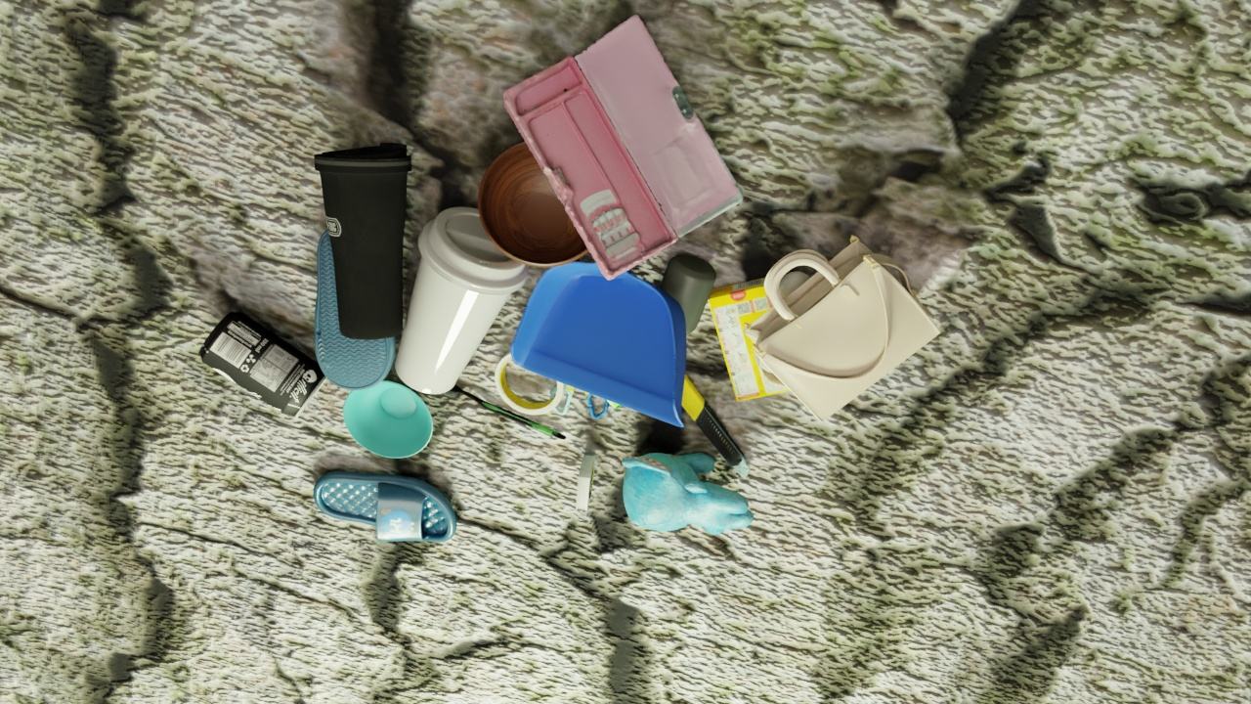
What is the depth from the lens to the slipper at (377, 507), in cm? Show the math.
Opposite edges: (315, 501), (455, 513)
Real size parallel to the image plane ≈ 20.1 cm
Apparent size = sqrt((455 - 315)^2 + (513 - 501)^2) = 141 px
Focal length ≈ 900 px
Depth = focal length * real size / apparent size = 900 * 20.1 / 141 = 128.3 cm
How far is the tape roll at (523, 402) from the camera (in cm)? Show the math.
Opposite edges: (494, 369), (557, 405)
Real size parallel to the image plane ≈ 9.4 cm
Apparent size = sqrt((557 - 494)^2 + (405 - 369)^2) = 73 px
Depth = focal length * real size / apparent size = 900 * 9.4 / 73 = 115.9 cm
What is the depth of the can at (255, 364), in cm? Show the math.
Opposite edges: (213, 330), (312, 394)
Real size parallel to the image plane ≈ 15.4 cm
Apparent size = sqrt((312 - 213)^2 + (394 - 330)^2) = 118 px
Depth = focal length * real size / apparent size = 900 * 15.4 / 118 = 117.5 cm
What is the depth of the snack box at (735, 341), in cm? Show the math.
Opposite edges: (733, 284), (758, 398)
Real size parallel to the image plane ≈ 14.5 cm
Apparent size = sqrt((758 - 733)^2 + (398 - 284)^2) = 117 px
Depth = focal length * real size / apparent size = 900 * 14.5 / 117 = 111.5 cm
